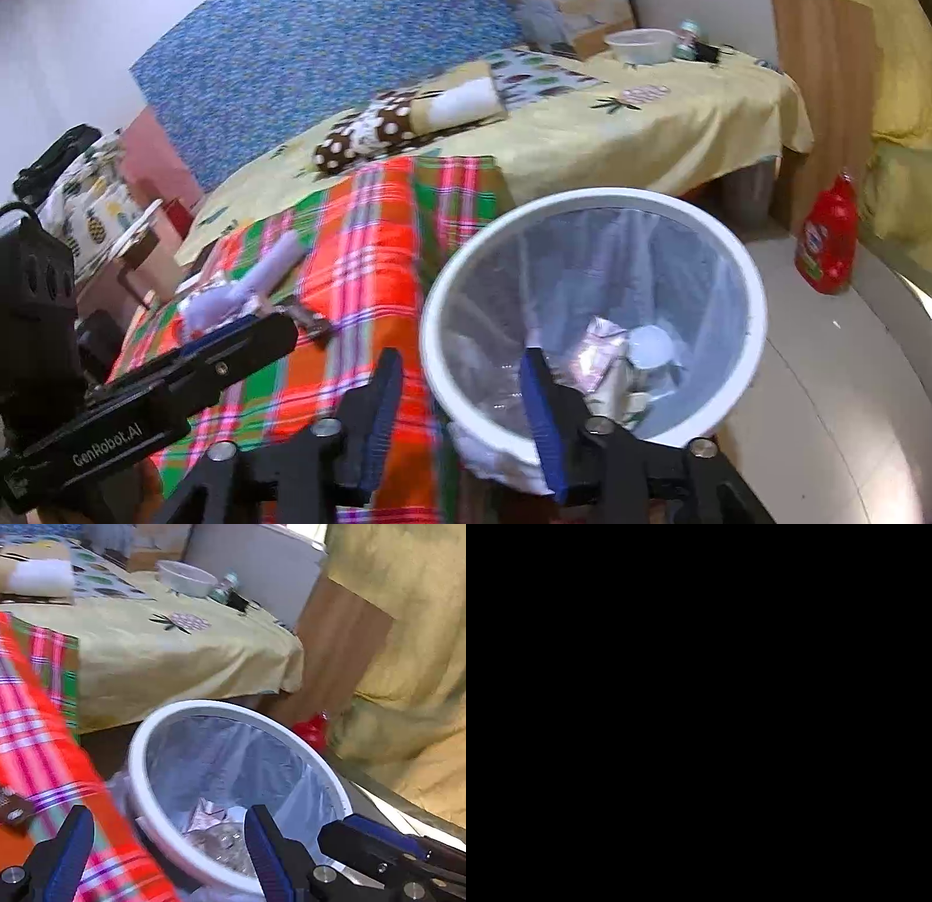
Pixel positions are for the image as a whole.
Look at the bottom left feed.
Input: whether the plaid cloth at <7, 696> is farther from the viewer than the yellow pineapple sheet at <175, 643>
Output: No.
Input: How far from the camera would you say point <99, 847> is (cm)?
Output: ~17.9 centimeters.
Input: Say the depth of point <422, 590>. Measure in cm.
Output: ~88.7 centimeters.
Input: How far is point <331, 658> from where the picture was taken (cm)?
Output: ~106.5 centimeters.
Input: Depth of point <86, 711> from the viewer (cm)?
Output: ~58.3 centimeters.
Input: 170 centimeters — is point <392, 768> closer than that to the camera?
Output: Yes.
